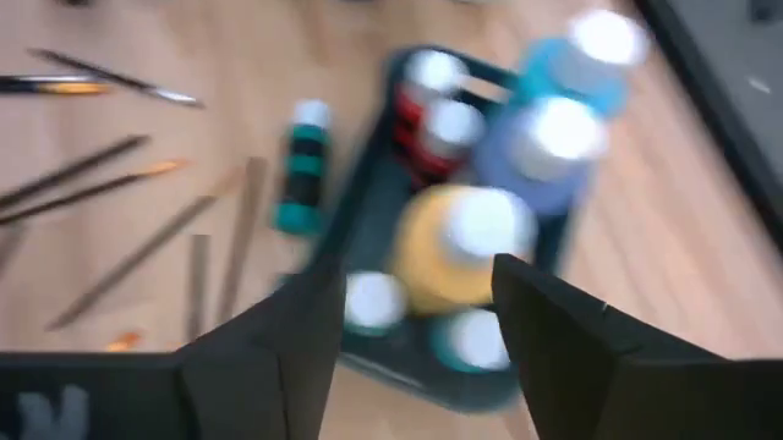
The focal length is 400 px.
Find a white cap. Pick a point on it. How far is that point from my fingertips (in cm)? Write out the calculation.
Where the fingertips would meet: pixel (426, 289), depth ≈ 10.9 cm
White cap: pixel (373, 295), depth ≈ 19.3 cm
Ahead = object depth - fingertip depth = 19.3 - 10.9 = 8.4 cm
Right of the fingertips ≈ -1.8 cm
Down from the fingertips ≈ 1.7 cm
Straight-line distance = √(ahead² + right² + down²) = √(8.4² + (-1.8)² + 1.7²) = 8.8 cm
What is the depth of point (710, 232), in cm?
32.4
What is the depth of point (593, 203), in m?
0.324
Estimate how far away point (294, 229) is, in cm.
27.3
